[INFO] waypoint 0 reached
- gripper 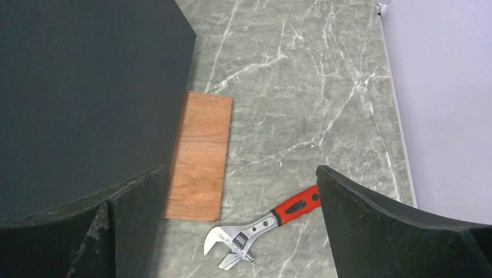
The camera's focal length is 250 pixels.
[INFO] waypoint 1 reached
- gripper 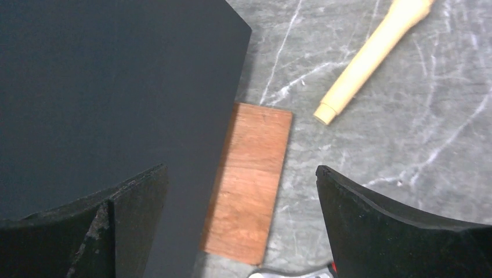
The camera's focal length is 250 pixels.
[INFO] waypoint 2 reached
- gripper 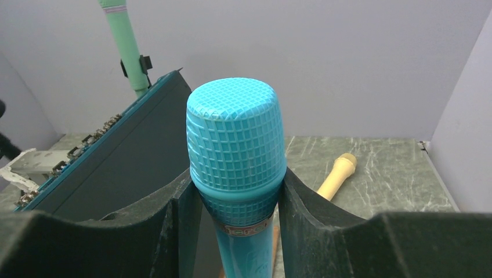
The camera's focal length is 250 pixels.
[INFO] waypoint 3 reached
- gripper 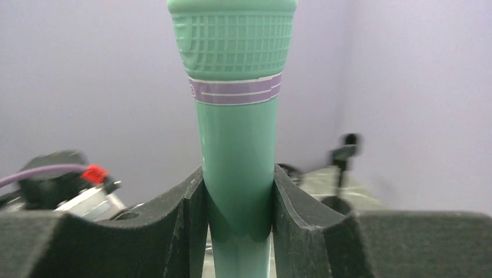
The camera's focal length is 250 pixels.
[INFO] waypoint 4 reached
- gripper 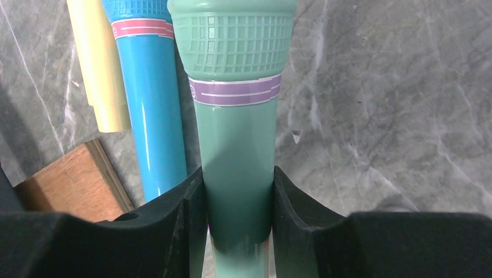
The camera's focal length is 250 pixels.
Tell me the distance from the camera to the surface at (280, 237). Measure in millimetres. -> Approximately 90 mm.
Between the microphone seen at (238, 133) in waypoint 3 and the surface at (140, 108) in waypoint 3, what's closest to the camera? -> Should be the microphone seen at (238, 133) in waypoint 3.
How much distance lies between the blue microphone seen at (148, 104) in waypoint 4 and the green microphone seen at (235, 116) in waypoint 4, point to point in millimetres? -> Straight line: 90 mm.
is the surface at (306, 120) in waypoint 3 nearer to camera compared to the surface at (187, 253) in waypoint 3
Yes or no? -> No
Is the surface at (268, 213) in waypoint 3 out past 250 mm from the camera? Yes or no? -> No
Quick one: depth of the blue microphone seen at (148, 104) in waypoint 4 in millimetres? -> About 159 mm.
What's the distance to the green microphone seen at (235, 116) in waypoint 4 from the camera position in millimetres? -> Looks like 93 mm.
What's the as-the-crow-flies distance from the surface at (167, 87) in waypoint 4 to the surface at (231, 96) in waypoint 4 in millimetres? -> About 89 mm apart.
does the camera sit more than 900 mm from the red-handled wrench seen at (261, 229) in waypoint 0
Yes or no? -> No
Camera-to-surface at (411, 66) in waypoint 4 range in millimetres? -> It's about 140 mm away.
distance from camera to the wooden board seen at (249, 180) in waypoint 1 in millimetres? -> Depth: 358 mm.
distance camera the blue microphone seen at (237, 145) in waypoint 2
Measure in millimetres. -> The camera is 91 mm from the blue microphone seen at (237, 145) in waypoint 2.
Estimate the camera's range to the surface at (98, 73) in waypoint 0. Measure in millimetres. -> Roughly 259 mm from the viewpoint.
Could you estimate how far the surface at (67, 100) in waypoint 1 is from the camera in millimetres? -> It's 189 mm away.
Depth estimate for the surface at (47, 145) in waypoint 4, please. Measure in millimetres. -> Looks like 244 mm.
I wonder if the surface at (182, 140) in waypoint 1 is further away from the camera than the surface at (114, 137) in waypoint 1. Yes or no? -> Yes
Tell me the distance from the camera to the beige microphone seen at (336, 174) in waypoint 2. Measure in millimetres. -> About 563 mm.
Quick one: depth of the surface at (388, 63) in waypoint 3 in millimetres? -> 631 mm, roughly.
